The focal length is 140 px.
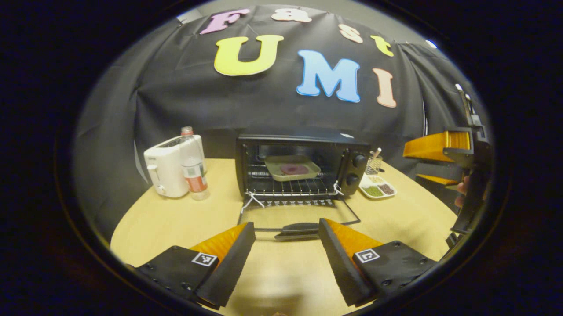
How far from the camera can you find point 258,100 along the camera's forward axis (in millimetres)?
605

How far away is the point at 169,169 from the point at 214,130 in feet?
1.23

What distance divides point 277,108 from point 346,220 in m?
0.60

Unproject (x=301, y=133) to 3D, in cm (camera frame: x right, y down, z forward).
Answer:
(5.6, -9.2, 39.6)

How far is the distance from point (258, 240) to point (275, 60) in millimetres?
804

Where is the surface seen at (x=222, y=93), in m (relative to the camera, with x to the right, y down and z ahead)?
(-0.280, -0.366, 0.559)

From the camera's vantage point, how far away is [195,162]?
346 mm

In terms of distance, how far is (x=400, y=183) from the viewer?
0.50m

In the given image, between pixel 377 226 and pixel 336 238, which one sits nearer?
pixel 336 238

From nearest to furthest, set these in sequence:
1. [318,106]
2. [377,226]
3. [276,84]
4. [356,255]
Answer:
1. [356,255]
2. [377,226]
3. [276,84]
4. [318,106]

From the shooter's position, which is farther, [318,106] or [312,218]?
[318,106]

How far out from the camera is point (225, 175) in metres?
0.55

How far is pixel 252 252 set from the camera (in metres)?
0.24

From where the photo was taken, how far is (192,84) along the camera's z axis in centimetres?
49.7

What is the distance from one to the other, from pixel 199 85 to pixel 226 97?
168mm

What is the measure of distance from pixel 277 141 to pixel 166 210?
1.389 ft

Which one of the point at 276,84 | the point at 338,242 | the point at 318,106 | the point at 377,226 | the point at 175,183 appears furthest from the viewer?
the point at 318,106

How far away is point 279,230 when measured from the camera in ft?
0.98

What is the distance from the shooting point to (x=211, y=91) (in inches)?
21.25

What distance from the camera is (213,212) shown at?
34.9 cm

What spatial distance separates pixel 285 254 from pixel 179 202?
376mm

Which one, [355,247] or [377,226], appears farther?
[377,226]

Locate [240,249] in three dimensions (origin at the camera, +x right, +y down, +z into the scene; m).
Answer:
(-0.033, 0.082, 0.090)
